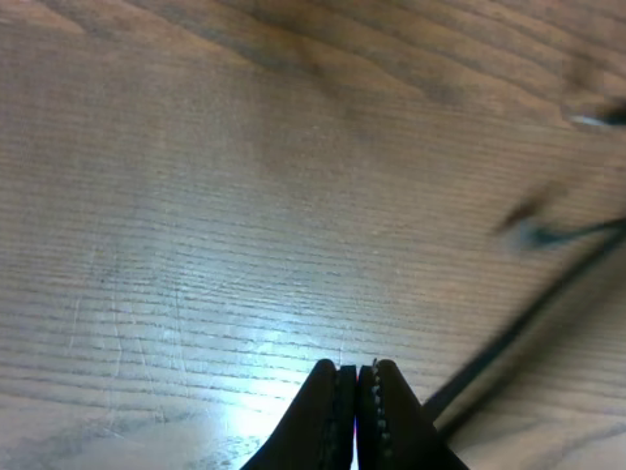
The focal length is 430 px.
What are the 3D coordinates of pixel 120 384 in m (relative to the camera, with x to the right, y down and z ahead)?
(-0.097, 0.076, 0.226)

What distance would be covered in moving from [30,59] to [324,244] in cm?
15.4

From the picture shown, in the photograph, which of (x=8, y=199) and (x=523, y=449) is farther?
(x=523, y=449)

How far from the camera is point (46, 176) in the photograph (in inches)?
8.05

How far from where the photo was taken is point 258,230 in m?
0.218

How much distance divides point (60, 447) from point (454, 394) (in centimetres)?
21.5

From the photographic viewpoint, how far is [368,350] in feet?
0.776

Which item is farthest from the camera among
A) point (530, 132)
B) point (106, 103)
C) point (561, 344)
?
point (561, 344)

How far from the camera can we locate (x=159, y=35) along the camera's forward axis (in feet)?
0.650

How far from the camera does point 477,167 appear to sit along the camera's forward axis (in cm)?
22.4

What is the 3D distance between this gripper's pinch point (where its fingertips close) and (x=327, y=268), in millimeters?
132

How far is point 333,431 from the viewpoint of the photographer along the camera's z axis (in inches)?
2.88

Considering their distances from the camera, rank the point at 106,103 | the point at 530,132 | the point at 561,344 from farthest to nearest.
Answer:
the point at 561,344 > the point at 530,132 > the point at 106,103

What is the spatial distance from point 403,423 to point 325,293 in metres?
0.164

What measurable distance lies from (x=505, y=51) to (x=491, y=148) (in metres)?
0.051

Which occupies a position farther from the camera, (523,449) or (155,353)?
(523,449)

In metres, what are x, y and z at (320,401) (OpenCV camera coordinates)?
(0.001, 0.029, 0.073)

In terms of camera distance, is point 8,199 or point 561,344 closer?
point 8,199

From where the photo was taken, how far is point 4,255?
20.9 cm

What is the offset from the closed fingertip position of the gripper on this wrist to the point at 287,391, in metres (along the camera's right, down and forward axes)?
(-0.023, 0.052, 0.141)

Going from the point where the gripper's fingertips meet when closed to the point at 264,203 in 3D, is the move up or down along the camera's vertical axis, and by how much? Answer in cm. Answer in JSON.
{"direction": "up", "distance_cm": 5.0}

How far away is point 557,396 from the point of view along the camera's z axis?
0.256 metres

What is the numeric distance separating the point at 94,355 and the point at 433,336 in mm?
179

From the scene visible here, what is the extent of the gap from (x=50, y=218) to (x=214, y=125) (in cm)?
8.7

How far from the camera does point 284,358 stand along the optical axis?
0.232 m

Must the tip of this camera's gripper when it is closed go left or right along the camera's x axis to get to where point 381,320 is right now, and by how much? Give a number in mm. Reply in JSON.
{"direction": "right", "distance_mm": 30}

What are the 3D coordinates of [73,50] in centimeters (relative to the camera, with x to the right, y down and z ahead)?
(-10.4, -8.1, 19.6)
